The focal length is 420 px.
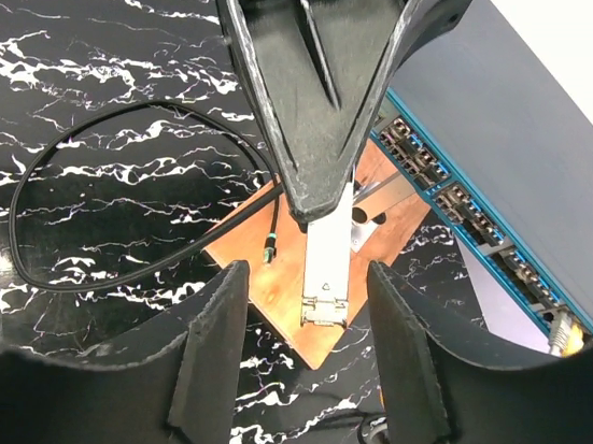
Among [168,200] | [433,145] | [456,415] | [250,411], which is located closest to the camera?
[456,415]

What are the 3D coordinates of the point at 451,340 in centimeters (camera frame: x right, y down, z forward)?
(3.0, 2.3, 8.0)

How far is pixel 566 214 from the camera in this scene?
14.32 inches

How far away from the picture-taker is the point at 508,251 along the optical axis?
322 mm

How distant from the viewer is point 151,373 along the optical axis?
0.062m

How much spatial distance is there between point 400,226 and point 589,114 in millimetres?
320

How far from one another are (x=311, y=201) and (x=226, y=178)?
18.57 inches

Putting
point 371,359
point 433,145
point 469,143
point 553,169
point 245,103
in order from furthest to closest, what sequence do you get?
point 245,103 > point 371,359 > point 553,169 > point 469,143 > point 433,145

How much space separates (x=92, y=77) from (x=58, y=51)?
0.048m

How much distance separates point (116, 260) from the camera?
0.472 meters

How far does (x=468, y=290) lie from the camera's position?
756 mm

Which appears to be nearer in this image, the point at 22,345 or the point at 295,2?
the point at 295,2

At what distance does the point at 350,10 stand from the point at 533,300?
303mm

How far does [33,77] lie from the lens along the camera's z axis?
495 mm

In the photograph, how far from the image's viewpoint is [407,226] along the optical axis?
0.714 meters

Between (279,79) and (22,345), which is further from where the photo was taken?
(22,345)

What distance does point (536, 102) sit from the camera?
1.397 ft

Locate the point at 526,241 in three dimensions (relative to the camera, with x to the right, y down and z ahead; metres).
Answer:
(0.177, 0.015, 0.316)

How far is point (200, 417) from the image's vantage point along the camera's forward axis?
87 mm

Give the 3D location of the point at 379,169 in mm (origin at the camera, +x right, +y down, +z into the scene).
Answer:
(144, -92, 726)

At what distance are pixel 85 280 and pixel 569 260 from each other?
1.514ft

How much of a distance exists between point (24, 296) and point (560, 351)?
1.569 feet
